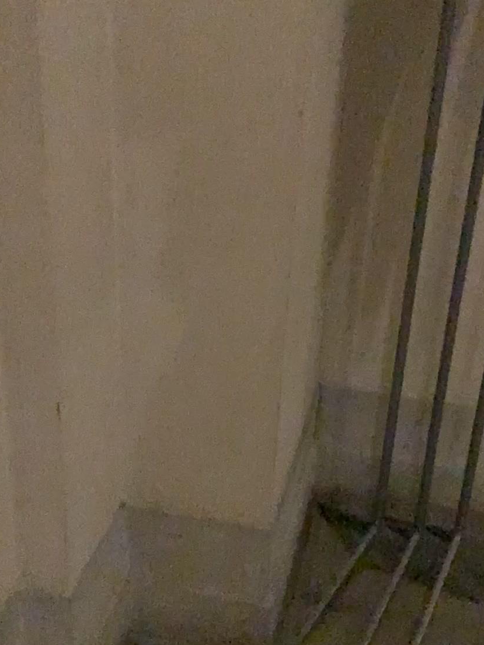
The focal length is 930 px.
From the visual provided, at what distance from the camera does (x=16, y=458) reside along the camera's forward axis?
4.64 ft

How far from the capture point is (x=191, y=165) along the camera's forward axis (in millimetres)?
1488

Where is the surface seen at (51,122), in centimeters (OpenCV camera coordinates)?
(-27, -29, 136)

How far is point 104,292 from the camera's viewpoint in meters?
1.57

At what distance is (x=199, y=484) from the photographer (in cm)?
175

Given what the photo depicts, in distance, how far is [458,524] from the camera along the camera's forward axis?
2.09 metres

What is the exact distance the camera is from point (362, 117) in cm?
199

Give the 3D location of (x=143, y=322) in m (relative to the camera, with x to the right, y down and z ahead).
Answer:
(-0.17, 0.00, 1.60)

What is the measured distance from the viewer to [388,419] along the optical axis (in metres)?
2.13

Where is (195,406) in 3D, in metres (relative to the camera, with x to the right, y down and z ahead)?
(-0.08, 0.15, 1.68)

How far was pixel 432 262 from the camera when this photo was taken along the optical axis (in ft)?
6.81

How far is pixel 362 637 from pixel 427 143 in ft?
3.50

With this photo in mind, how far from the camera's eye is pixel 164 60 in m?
1.42

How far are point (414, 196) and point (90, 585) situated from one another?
1.06 metres

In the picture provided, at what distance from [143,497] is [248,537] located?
220 mm
